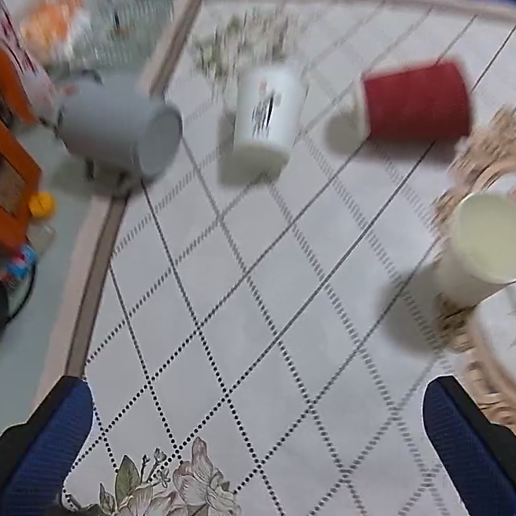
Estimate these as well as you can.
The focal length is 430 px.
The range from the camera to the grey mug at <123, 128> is three hundred seventy-three millimetres.
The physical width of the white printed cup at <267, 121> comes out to sixty-one millimetres.
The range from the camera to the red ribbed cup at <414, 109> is three hundred sixty-three millimetres.
